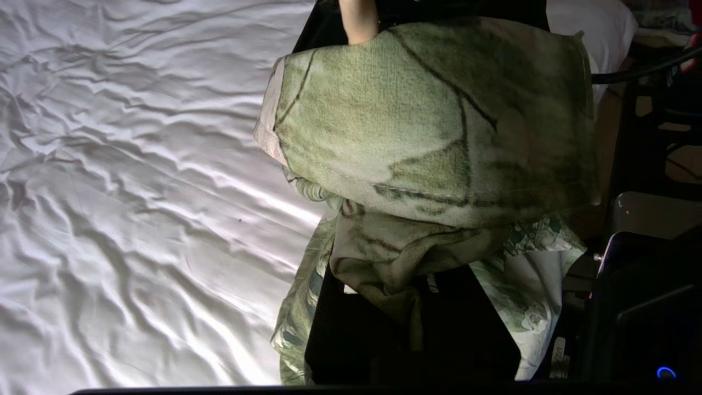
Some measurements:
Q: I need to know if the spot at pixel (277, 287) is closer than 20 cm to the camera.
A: No.
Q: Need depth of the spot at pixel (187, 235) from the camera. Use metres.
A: 0.44 m.
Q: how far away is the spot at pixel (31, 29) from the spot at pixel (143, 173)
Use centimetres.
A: 36 cm.
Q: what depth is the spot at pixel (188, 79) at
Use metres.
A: 0.52 m.
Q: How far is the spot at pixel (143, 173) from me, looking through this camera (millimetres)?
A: 473 mm.
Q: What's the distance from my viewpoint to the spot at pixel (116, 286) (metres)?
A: 0.42 m.
